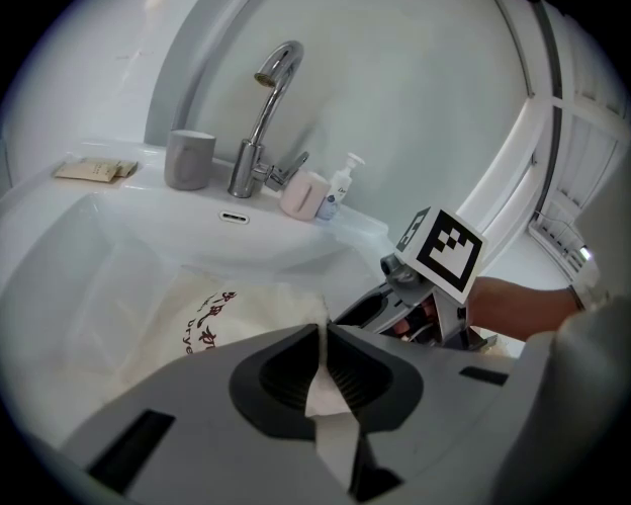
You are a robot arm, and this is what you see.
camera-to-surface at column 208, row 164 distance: 217 mm.
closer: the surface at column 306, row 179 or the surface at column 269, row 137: The surface at column 306, row 179.
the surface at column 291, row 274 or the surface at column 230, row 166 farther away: The surface at column 291, row 274.
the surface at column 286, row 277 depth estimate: 360 mm.
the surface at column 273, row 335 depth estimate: 86 mm.
